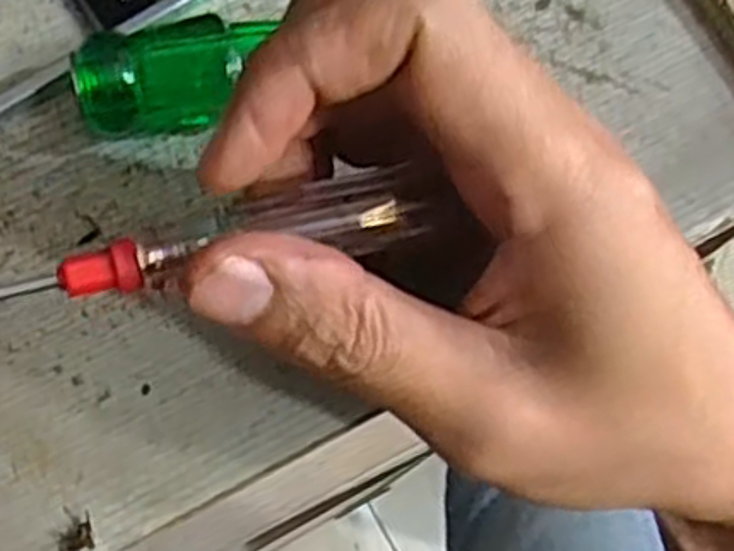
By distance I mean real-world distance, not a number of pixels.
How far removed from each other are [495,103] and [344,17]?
0.096ft

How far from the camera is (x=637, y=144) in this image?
29.1 cm

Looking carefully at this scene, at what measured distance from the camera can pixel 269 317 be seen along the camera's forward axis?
19.9cm

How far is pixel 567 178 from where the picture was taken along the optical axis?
7.37 inches

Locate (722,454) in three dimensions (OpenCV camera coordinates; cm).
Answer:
(7.3, 3.7, 22.4)

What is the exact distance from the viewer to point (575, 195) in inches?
7.42

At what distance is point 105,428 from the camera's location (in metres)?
0.25

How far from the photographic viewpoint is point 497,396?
206 mm

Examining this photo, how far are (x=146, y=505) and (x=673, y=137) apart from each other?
17.0 cm

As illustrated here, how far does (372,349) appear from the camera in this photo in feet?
0.66

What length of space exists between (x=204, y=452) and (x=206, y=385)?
17mm

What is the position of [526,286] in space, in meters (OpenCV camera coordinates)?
(0.029, 0.002, 0.201)

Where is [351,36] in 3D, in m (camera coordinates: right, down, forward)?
(-0.003, -0.039, 0.178)

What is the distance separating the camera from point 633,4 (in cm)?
30.4

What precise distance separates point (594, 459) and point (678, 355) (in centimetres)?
2.6

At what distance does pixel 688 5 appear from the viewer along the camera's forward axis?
12.00 inches

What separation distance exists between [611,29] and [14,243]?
17.2 cm
